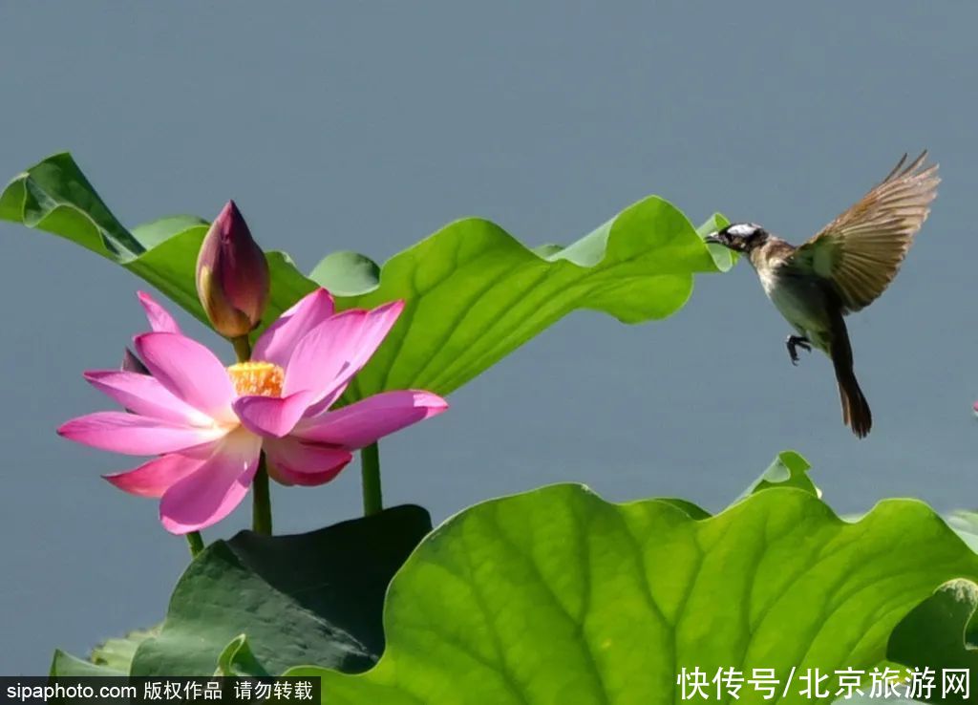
How long is the lotus flower seen at <245, 409> in reality? [m] Digits only.
=> 0.25
Estimate how far from the lens the large lotus leaf seen at <286, 600> is. [m] Digits only.
=> 1.43
What's the range from the camera to the lotus flower seen at <245, 409>? [m] Digits only.
=> 1.38
